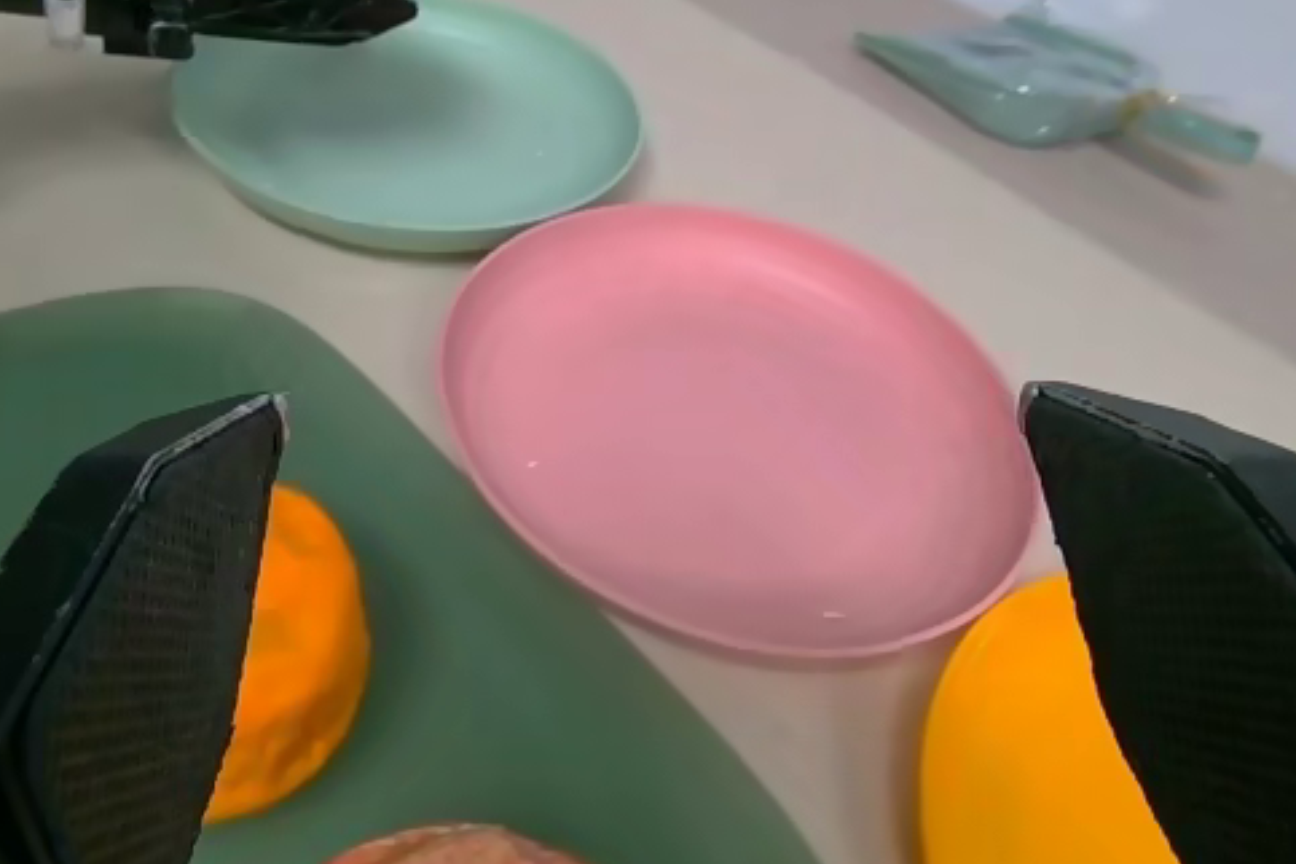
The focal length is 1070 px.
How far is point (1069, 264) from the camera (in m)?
0.47
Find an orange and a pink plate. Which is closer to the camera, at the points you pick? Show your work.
Orange: pixel (304, 672), depth: about 21.5 cm
Pink plate: pixel (709, 406), depth: about 36.1 cm
Compare the depths: 21.5 < 36.1
Closer to the camera: orange
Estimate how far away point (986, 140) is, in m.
0.55
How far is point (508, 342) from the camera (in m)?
0.37
